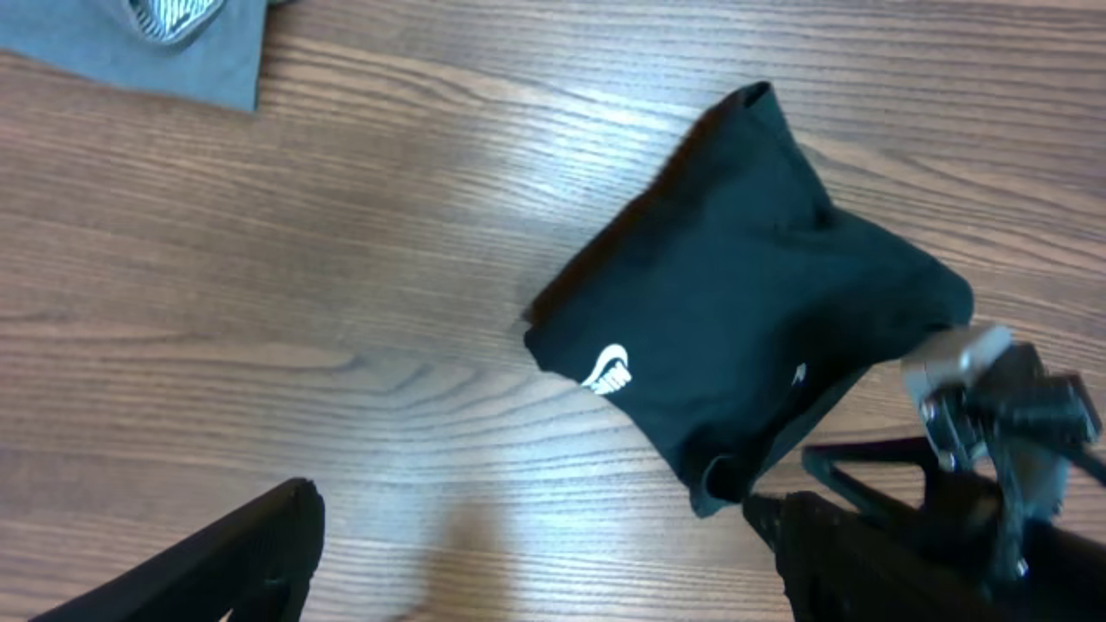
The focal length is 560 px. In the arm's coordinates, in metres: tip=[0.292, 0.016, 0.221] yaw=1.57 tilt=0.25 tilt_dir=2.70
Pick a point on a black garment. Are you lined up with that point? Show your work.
Black garment: pixel (754, 292)
Going straight down, the gripper lands at: (509, 280)
Offset right in the picture ≈ 0.139 m
Offset up in the picture ≈ -0.006 m
Picture right, in the arm's axes = (cos(yaw), sin(yaw)) = (cos(1.57), sin(1.57)) = (0.001, 1.000)
Picture up, in the arm's axes = (-sin(yaw), cos(yaw)) = (-1.000, 0.001)
Move = offset right × picture right + offset up × picture up = 0.139 × (0.001, 1.000) + (-0.006) × (-1.000, 0.001) = (0.006, 0.139) m
New position = tip + move = (0.292, 0.016) + (0.006, 0.139) = (0.298, 0.155) m
Distance to move = √(0.006² + 0.139²) = 0.139 m
Lined up (within 0.02 m)? 0.139 ≥ 0.02, so no
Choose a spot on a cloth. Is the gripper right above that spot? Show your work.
Cloth: pixel (147, 54)
Going straight down, the gripper lands at: (509, 280)
Offset right in the picture ≈ -0.146 m
Offset up in the picture ≈ 0.104 m
Picture right, in the arm's axes = (cos(yaw), sin(yaw)) = (cos(1.57), sin(1.57)) = (0.001, 1.000)
Picture up, in the arm's axes = (-sin(yaw), cos(yaw)) = (-1.000, 0.001)
Move = offset right × picture right + offset up × picture up = -0.146 × (0.001, 1.000) + 0.104 × (-1.000, 0.001) = (-0.104, -0.146) m
New position = tip + move = (0.292, 0.016) + (-0.104, -0.146) = (0.188, -0.130) m
Distance to move = √((-0.104)² + (-0.146)²) = 0.179 m
Lined up (within 0.02 m)? 0.179 ≥ 0.02, so no
